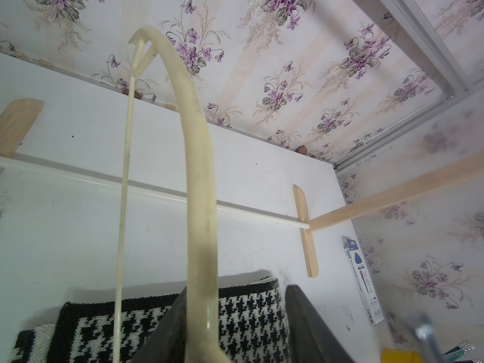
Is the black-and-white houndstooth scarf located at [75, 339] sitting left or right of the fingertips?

Left.

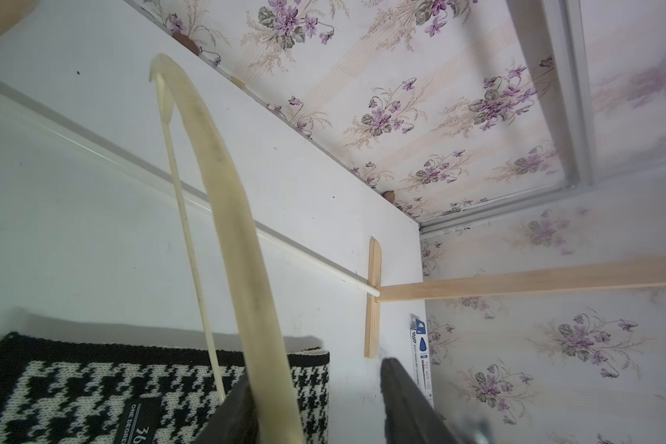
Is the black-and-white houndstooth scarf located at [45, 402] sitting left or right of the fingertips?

Left.

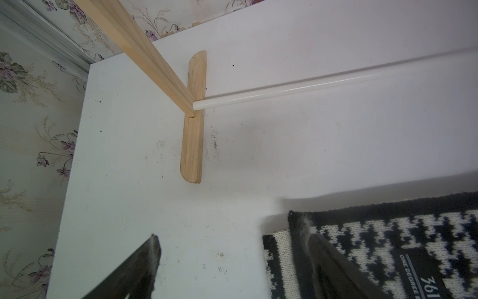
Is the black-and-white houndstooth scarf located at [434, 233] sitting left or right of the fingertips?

Right.

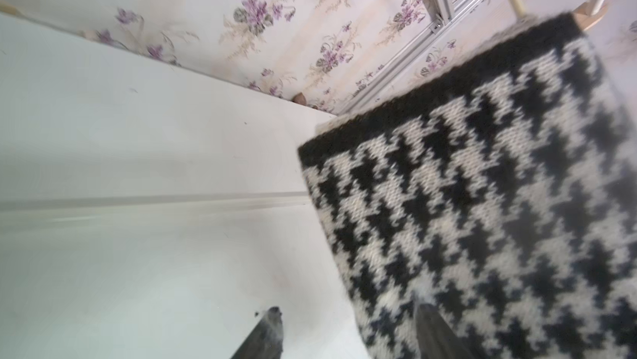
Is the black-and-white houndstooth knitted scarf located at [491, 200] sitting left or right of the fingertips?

Right.

